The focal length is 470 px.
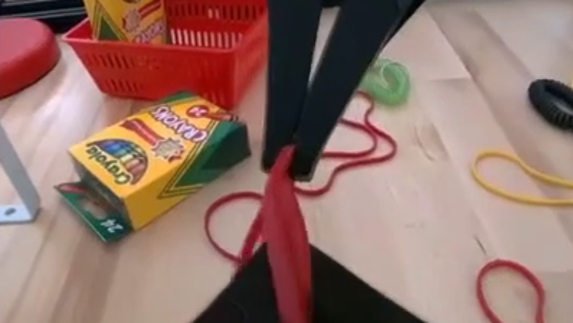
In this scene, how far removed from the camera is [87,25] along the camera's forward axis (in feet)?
1.26

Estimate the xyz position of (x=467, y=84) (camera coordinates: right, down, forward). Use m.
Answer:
(0.140, -0.060, 0.380)

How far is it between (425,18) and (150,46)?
281 millimetres

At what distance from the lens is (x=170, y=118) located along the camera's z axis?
315mm

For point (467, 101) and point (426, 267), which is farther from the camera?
point (467, 101)

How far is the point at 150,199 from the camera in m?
0.27

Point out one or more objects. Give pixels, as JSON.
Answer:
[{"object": "red basket", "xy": [177, 41]}, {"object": "red band", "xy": [288, 281]}]

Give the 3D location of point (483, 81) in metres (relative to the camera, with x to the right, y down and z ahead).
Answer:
(0.153, -0.062, 0.383)

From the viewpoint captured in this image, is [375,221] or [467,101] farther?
[467,101]

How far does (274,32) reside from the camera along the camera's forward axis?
95 mm

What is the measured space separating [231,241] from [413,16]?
32.7 centimetres

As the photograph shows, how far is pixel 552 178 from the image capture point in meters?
0.29

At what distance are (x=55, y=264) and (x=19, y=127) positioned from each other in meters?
0.17

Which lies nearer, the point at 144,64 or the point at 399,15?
the point at 399,15

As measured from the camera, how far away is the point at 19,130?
36.6 cm

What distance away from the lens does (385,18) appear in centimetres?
9.4

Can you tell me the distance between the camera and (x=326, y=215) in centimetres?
27.7

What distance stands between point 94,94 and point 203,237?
21.1 centimetres
